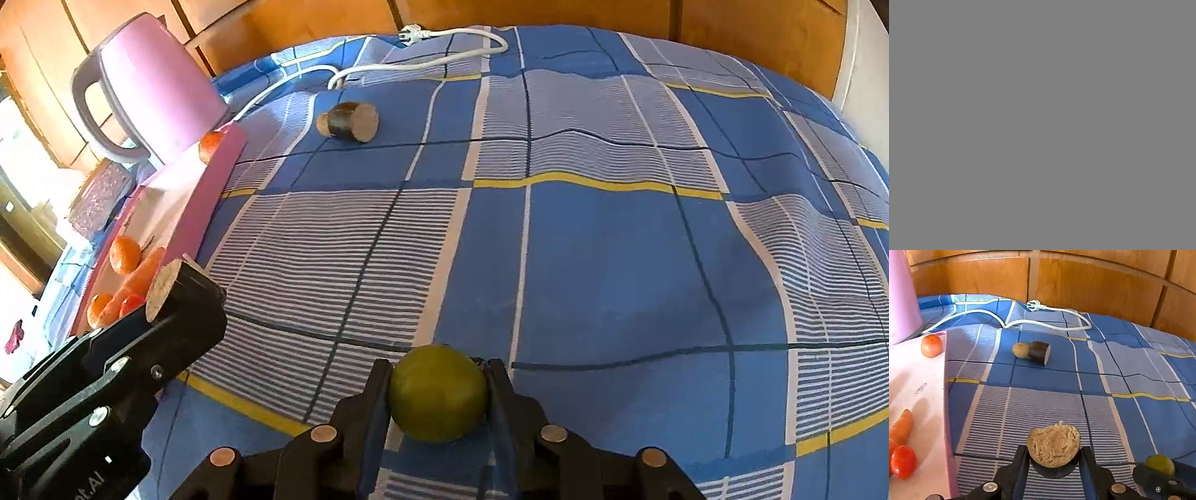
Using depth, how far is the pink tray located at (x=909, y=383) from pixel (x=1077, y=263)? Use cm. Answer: ~45.3 cm
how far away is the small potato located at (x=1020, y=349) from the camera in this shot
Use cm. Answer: ~28.7 cm
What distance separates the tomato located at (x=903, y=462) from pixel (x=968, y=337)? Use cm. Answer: ~25.4 cm
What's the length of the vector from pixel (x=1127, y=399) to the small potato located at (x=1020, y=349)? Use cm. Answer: ~17.2 cm
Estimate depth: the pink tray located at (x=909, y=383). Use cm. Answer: ~22.8 cm
